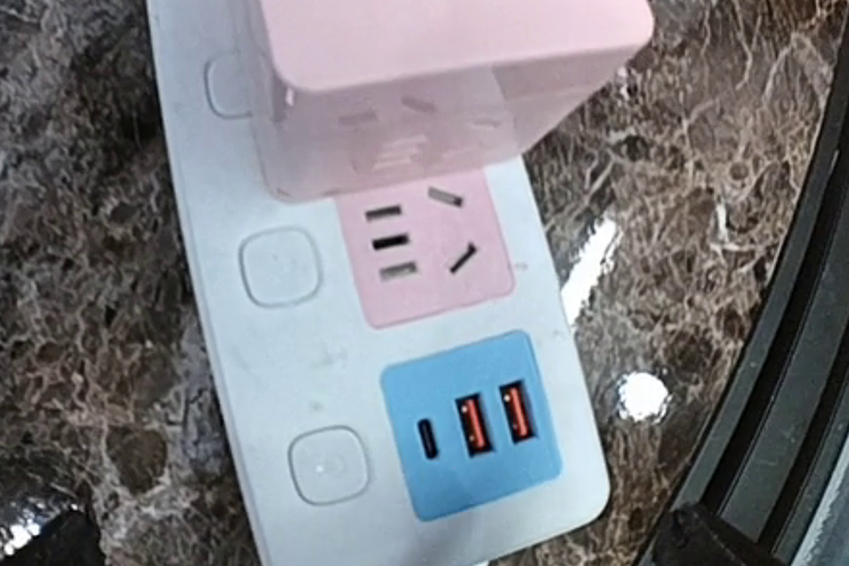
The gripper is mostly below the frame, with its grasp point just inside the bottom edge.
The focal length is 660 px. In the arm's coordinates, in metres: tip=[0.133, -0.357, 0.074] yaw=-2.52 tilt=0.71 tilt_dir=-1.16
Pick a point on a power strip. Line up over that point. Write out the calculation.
Power strip: at (410, 452)
Where the gripper would land: (360, 518)
Gap right in the picture ~ 0.011 m
Gap up in the picture ~ 0.013 m
Picture right, in the arm's axes = (cos(yaw), sin(yaw)) = (cos(-2.52), sin(-2.52)) = (-0.813, -0.582)
Picture up, in the arm's axes = (-sin(yaw), cos(yaw)) = (0.582, -0.813)
Move = gap right * picture right + gap up * picture up = 0.011 * (-0.813, -0.582) + 0.013 * (0.582, -0.813) = (-0.001, -0.017) m
New position = tip + move = (0.133, -0.357) + (-0.001, -0.017) = (0.132, -0.374) m
Length of the move = sqrt((-0.001)**2 + (-0.017)**2) = 0.017 m
Already lined up (within 0.02 m)? 0.017 < 0.02, so yes
